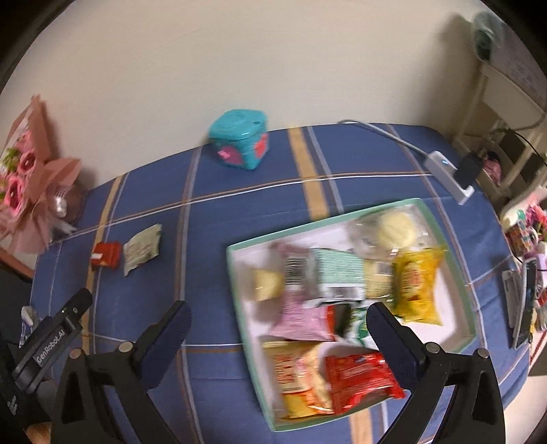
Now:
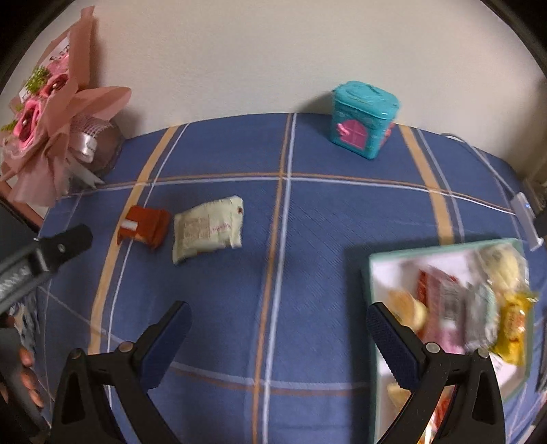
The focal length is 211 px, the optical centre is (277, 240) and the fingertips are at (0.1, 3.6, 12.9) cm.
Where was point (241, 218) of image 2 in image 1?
[158, 238]
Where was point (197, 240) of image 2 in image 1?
[135, 258]
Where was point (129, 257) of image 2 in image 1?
[100, 279]
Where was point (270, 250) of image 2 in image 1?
[177, 255]
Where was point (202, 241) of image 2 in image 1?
[138, 258]
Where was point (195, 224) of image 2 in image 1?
[134, 247]
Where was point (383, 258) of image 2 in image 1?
[241, 246]
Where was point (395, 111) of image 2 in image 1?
[257, 127]
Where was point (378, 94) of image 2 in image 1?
[243, 117]
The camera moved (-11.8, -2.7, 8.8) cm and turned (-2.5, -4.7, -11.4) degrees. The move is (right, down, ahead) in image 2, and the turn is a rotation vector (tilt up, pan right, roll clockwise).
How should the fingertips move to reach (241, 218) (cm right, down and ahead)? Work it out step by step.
Match in image 1: (158, 238)
Lens distortion: too large to triangulate
Depth by eye ≈ 22.2 cm
Right of the camera = (x - centre x) * depth / focal length = (241 - 277) * 22.2 / 211 = -3.8 cm
Down from the camera = (y - centre y) * depth / focal length = (218 - 240) * 22.2 / 211 = -2.3 cm
Offset = (right, down, depth) - fingertips = (-3.8, -2.3, 22.2) - (0.1, 3.6, 12.9) = (-3.9, -5.9, 9.3) cm
Between the fingers? no
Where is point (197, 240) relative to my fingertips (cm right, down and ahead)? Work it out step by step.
Match in image 1: (135, 258)
Lens distortion: too large to triangulate
Depth by eye ≈ 20.7 cm
Right of the camera ≈ -8.3 cm
Down from the camera ≈ 0.1 cm
Offset = (right, down, depth) - fingertips = (-8.3, 0.1, 20.7) - (0.1, 3.6, 12.9) = (-8.4, -3.5, 7.8) cm
Between the fingers? no
